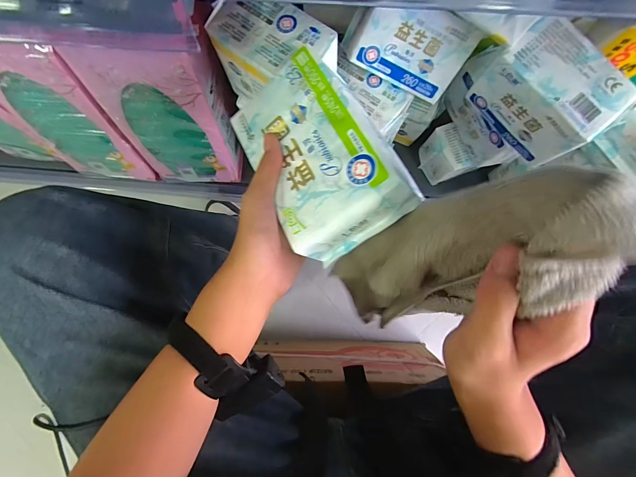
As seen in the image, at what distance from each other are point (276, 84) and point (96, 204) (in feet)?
0.704

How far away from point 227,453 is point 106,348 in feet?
0.508

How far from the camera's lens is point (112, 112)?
445mm

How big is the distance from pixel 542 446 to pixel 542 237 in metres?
0.184

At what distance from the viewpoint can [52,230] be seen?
0.922ft

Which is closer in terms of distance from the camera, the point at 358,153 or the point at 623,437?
the point at 358,153

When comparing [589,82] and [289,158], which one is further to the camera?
[589,82]

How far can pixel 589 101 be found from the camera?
363mm

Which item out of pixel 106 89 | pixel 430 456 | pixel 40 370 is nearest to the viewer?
pixel 40 370

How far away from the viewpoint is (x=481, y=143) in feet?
1.680

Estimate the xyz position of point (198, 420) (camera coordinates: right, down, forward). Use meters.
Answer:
(-0.101, 0.154, 0.266)

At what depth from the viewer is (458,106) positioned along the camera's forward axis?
1.741 ft

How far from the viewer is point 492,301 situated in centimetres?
19.1

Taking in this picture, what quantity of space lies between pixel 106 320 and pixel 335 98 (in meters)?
0.283

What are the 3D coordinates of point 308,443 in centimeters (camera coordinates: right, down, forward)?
(-1.0, 21.1, 32.8)

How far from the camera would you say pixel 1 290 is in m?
0.265

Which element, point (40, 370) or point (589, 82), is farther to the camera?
point (589, 82)

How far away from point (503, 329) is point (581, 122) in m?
0.305

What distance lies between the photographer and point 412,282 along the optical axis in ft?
0.910

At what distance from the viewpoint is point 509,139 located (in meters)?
0.452

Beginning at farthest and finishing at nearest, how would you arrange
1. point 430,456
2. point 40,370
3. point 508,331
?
point 430,456 → point 40,370 → point 508,331

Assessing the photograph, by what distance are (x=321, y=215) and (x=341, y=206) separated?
0.78 inches

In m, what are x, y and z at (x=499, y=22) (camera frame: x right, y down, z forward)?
(0.194, -0.231, 0.350)
